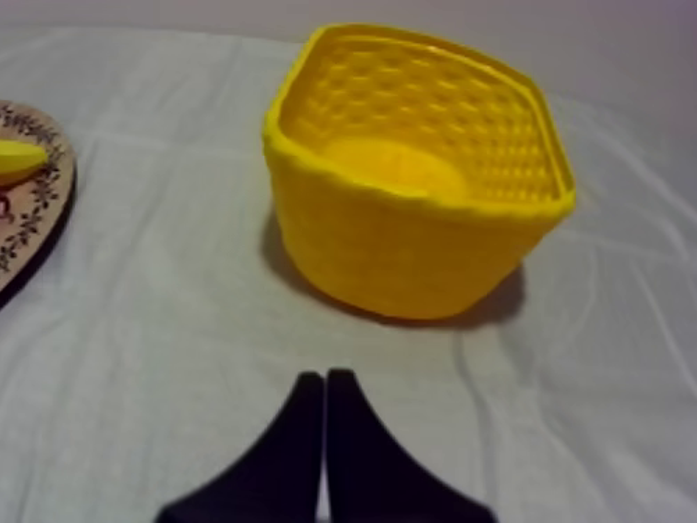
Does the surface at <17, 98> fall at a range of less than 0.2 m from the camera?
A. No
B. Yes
A
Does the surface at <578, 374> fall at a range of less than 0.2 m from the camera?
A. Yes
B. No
B
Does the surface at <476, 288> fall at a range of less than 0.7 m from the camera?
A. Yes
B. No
A
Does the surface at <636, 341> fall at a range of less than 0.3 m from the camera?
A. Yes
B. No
B
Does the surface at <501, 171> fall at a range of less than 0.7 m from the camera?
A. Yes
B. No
A
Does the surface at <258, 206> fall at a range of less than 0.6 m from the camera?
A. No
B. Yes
B
